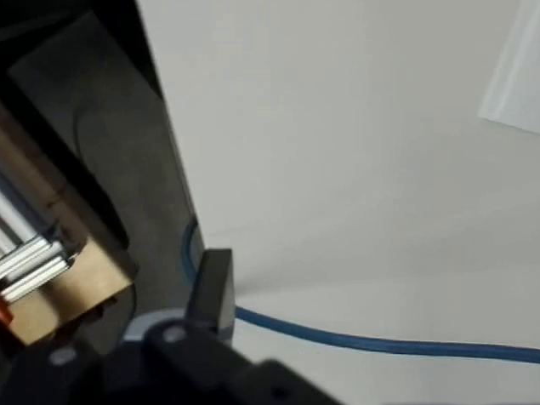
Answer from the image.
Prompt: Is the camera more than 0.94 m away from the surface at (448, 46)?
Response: no

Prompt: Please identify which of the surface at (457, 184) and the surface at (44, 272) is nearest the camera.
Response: surface at (457, 184)

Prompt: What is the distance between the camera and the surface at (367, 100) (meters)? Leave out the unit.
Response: 0.415

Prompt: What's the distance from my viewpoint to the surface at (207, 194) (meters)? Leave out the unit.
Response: 0.449

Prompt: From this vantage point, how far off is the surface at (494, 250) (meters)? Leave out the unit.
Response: 0.460

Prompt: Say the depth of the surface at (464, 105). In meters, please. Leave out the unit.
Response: 0.414

